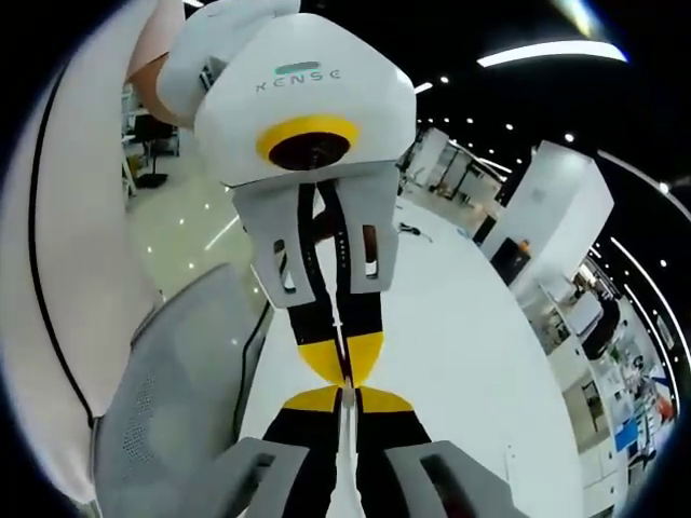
For the spot at pixel (x=514, y=193) and the spot at pixel (x=301, y=285), which is farther from the camera?
Answer:
spot at pixel (x=514, y=193)
For the spot at pixel (x=470, y=175) and the spot at pixel (x=481, y=230), which is farther from the camera?
Answer:
spot at pixel (x=470, y=175)
For the spot at pixel (x=472, y=141) and the spot at pixel (x=161, y=181), which is farther from the camera?
Answer:
spot at pixel (x=472, y=141)
What's the camera depth reading for the spot at pixel (x=342, y=380)? Measure in m.
Answer:
0.14
Distance, the spot at pixel (x=481, y=230) to the spot at pixel (x=161, y=181)? Measure in m.
Answer:
5.08
